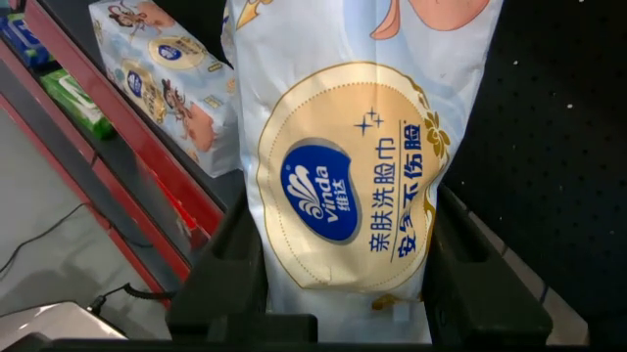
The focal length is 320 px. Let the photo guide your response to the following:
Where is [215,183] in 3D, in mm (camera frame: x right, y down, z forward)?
(-121, 5, 389)

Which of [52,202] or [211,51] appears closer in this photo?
[211,51]

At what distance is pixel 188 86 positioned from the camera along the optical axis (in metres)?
0.32

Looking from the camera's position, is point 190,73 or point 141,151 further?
point 141,151

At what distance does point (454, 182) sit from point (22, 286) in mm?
1319

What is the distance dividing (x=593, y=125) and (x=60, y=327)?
1.15 metres

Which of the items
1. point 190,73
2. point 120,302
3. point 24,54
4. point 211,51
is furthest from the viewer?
point 120,302

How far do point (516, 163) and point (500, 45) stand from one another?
0.15 metres

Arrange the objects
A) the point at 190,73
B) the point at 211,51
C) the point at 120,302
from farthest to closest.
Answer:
the point at 120,302
the point at 211,51
the point at 190,73

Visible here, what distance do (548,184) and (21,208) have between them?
4.886 feet

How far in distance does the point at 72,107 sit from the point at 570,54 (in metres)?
0.97

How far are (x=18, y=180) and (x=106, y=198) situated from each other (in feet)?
1.21

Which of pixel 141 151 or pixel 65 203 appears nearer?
pixel 141 151

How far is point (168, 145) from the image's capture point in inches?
15.77

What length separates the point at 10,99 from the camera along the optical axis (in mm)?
1158

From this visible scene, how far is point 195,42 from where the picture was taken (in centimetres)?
35.6

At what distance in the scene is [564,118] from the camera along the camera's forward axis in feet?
1.16

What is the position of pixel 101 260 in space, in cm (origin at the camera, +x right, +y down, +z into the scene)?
(-73.7, 28.0, 110.0)

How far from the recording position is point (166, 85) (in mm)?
326

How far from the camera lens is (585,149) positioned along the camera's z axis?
35.5 centimetres

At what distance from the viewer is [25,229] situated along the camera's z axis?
1.08 meters

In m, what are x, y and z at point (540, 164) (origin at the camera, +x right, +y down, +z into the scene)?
(0.281, -0.019, 0.393)

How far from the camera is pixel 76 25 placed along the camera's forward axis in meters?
0.45
